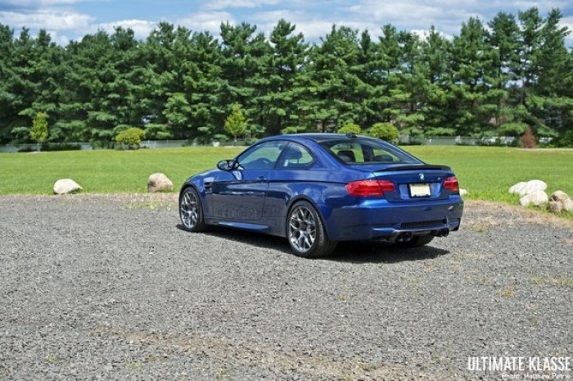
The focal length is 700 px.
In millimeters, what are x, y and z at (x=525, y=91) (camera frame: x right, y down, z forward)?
(24740, -10269, 72750)

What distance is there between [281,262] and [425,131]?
2700 inches

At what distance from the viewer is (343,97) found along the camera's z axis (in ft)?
250

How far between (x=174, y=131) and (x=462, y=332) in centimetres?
7520

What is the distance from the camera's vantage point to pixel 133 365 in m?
4.69

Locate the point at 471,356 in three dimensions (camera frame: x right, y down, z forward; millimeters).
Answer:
(1279, 1146, 4840)

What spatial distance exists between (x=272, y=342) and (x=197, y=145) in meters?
73.0

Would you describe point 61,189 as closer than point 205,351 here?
No

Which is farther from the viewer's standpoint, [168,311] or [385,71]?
[385,71]

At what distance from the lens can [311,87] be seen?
2911 inches

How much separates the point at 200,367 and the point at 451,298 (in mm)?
2849

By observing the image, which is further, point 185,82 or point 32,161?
point 185,82

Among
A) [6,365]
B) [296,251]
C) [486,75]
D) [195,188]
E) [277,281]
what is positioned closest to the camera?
[6,365]

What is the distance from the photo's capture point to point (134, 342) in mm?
5203

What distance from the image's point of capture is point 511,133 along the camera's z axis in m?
71.0

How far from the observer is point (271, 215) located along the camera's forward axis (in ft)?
30.9

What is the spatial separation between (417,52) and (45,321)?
75362mm

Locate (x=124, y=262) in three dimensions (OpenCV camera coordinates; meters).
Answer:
(-1.95, 0.86, 8.42)

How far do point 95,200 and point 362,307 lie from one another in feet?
37.3

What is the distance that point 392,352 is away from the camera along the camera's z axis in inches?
194

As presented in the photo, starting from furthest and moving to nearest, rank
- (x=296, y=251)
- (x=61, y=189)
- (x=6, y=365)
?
(x=61, y=189) → (x=296, y=251) → (x=6, y=365)

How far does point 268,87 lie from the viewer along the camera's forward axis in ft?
252

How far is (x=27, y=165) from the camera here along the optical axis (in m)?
37.1
